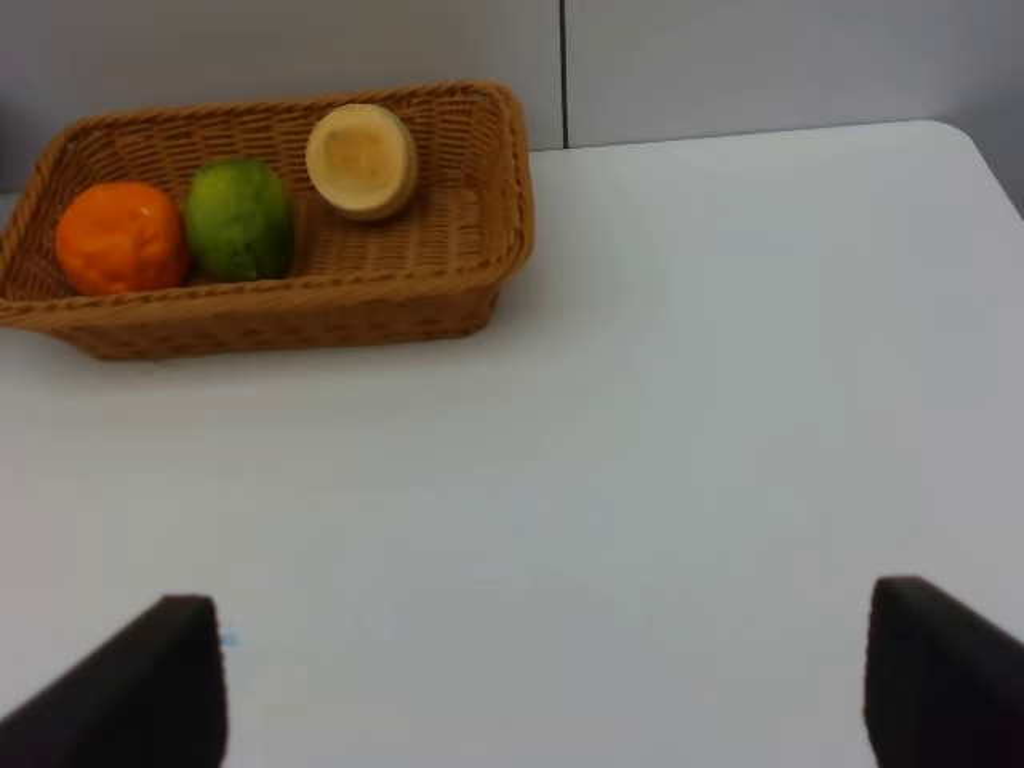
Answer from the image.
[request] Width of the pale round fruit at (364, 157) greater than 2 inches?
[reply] Yep
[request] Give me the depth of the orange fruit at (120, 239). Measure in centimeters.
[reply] Approximately 51.9 centimeters
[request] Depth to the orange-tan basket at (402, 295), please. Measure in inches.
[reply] Approximately 19.0 inches
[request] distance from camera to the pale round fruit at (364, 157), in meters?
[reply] Approximately 0.570 meters
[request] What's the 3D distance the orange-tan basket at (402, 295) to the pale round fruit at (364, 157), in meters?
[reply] Approximately 0.128 meters
